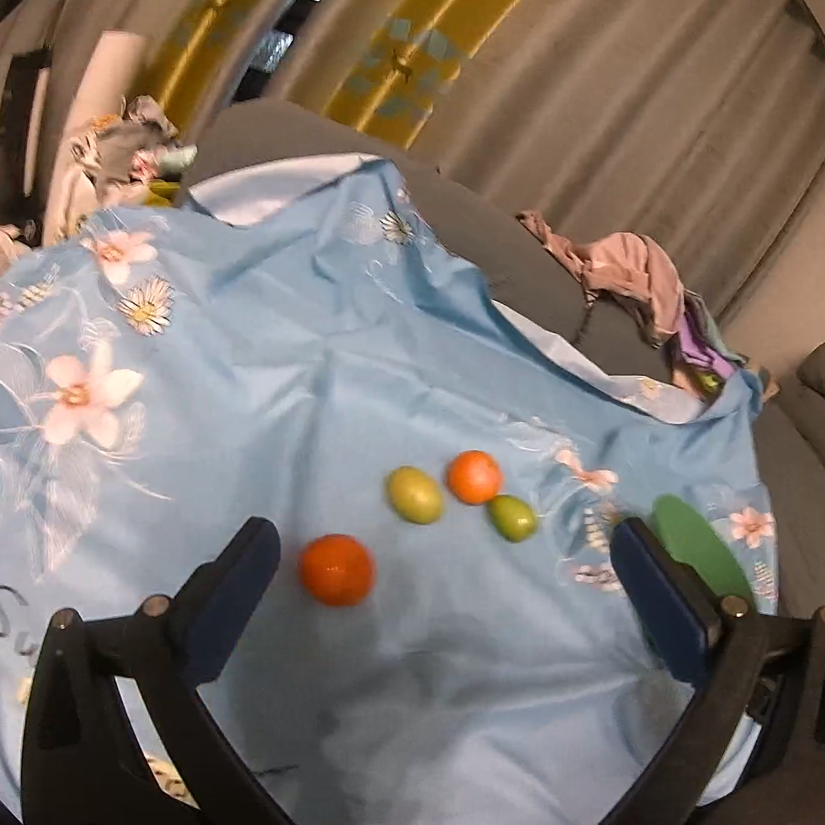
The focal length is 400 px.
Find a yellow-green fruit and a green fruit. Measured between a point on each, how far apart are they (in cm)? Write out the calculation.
Yellow-green fruit: at (415, 495), depth ≈ 26.8 cm
Green fruit: at (511, 517), depth ≈ 31.5 cm
Gap across the image ≈ 8.1 cm
Depth gap = 31.5 - 26.8 = 4.7 cm
Total distance = sqrt(gap across the image^2 + depth gap^2) = sqrt(8.1^2 + 4.7^2) = 9.4 cm
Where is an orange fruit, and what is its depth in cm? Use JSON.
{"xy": [336, 569], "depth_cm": 18.5}
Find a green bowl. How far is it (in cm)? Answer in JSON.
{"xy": [700, 548], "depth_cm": 38.3}
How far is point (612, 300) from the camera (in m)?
0.749
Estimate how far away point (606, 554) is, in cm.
32.3
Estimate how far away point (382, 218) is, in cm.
55.1
